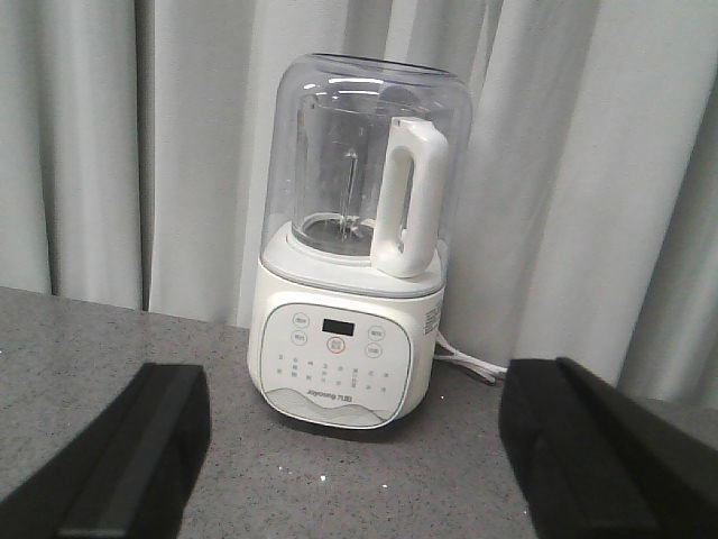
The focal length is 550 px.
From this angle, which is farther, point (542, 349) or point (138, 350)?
point (542, 349)

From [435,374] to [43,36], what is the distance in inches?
25.32

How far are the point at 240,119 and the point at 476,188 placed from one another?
0.992 ft

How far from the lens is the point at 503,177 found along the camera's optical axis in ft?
2.18

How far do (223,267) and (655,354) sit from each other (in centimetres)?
57.5

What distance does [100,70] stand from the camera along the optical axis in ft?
2.16

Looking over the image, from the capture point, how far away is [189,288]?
29.66 inches

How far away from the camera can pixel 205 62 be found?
65.5 centimetres

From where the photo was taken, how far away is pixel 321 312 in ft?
1.73

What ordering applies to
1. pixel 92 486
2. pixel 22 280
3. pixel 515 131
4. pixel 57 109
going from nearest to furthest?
pixel 92 486 < pixel 515 131 < pixel 57 109 < pixel 22 280

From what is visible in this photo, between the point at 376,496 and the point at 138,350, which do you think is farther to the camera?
the point at 138,350

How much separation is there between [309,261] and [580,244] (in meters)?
0.35

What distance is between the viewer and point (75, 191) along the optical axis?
0.75 meters

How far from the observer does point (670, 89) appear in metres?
0.62

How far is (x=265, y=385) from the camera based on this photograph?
56.3cm

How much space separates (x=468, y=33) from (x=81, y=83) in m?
0.47

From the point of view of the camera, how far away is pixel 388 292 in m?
0.53

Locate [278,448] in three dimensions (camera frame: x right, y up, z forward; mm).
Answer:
(-81, -197, 557)

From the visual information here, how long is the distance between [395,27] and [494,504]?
0.51m

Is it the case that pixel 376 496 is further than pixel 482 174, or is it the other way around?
pixel 482 174

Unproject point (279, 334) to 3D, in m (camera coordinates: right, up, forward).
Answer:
(-0.078, -0.081, 0.541)

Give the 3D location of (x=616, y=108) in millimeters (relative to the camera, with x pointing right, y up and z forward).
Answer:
(291, 162, 638)

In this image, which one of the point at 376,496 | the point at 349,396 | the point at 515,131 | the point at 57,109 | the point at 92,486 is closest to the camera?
the point at 92,486
